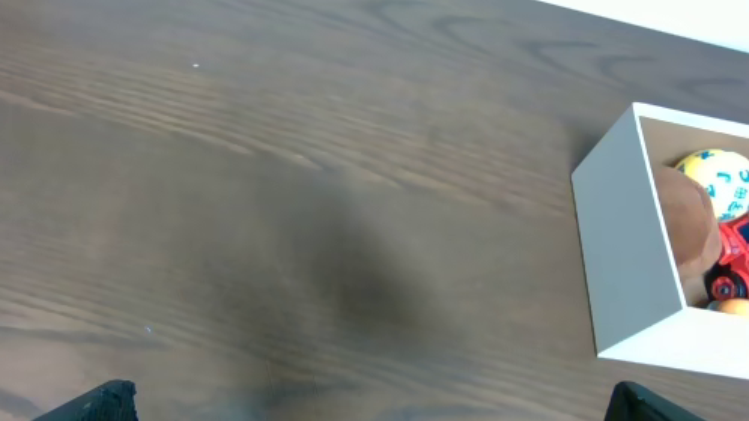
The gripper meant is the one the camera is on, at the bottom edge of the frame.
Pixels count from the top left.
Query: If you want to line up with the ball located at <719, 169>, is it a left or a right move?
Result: Confirmed: right.
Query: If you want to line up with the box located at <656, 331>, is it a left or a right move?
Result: Confirmed: right.
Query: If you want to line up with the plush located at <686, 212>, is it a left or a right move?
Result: Confirmed: right.
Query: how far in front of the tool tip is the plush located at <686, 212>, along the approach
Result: Close to 27.3cm.
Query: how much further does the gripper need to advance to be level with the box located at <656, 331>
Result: Around 20.6cm to go.
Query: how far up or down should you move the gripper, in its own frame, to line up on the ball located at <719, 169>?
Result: Move 5.3cm down.
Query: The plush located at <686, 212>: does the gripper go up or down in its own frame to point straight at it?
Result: Go down.
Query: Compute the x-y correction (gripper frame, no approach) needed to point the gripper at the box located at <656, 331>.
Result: The gripper should go 20.4cm right and 13.8cm down.
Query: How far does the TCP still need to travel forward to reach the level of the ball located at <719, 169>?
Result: Looks like 31.1cm.
